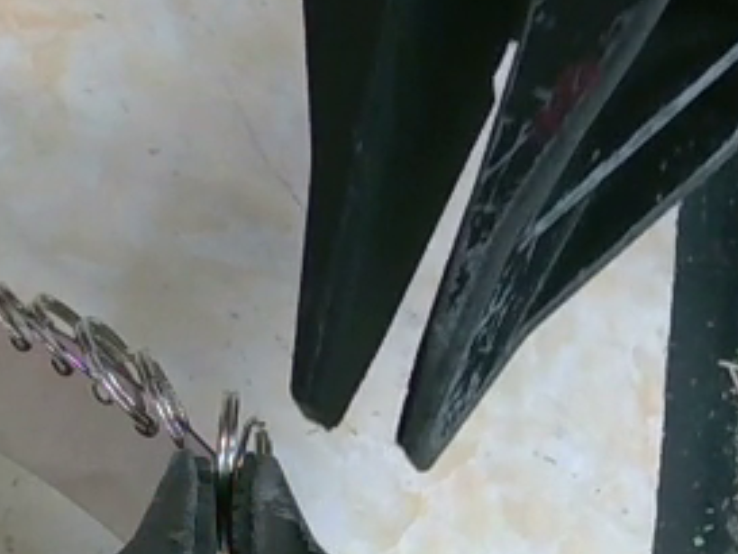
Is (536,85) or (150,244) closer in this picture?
(536,85)

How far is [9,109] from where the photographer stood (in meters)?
0.279

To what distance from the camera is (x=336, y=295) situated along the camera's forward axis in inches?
6.17

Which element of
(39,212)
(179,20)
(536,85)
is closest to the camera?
(536,85)

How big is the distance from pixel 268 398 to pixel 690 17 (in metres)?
0.137

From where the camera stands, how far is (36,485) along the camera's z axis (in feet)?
0.744

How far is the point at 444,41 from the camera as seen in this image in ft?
0.532

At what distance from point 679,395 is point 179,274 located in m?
0.156

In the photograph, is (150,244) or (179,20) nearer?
(150,244)

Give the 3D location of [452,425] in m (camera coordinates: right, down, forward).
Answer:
(0.012, 0.022, 0.156)

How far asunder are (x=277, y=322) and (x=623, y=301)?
10.6cm

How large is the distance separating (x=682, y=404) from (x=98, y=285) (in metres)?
0.176

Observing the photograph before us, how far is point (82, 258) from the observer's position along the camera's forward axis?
0.861 ft

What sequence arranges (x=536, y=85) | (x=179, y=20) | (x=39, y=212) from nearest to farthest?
(x=536, y=85) → (x=39, y=212) → (x=179, y=20)

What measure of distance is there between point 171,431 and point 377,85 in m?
0.057

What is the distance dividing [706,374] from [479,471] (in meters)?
0.100

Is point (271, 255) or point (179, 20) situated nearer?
point (271, 255)

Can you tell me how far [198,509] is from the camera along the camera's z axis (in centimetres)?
12.0

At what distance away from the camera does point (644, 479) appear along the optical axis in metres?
0.286

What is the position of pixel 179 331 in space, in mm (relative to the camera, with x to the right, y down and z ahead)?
(-48, 14, 261)

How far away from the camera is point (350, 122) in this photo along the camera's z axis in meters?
0.147

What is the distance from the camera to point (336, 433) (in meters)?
0.261

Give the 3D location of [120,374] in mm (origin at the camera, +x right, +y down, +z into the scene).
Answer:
(-37, 15, 155)
